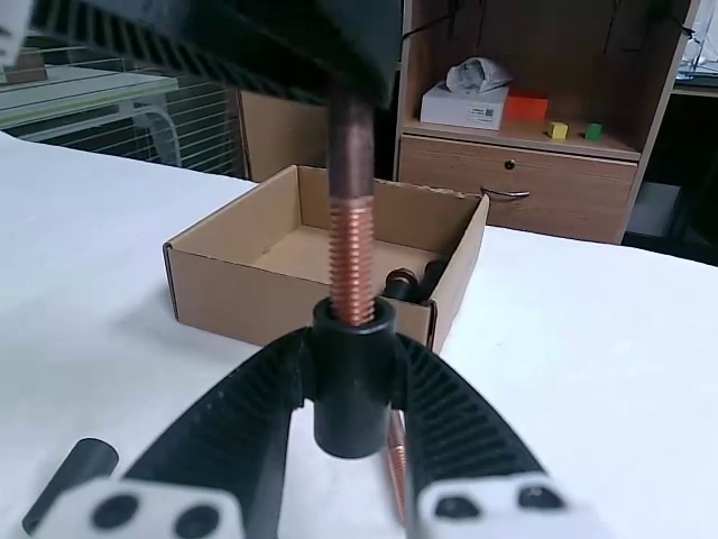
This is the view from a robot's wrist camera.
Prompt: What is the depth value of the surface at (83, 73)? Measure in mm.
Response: Around 1113mm.

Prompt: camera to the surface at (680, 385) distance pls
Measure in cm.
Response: Around 27.2cm.

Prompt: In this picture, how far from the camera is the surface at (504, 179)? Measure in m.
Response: 1.121m from the camera.

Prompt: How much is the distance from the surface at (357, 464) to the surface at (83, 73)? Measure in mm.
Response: 1207mm or so.

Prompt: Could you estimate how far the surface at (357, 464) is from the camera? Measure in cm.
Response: The depth is 21.8cm.

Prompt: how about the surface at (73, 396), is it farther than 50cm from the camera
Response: nope

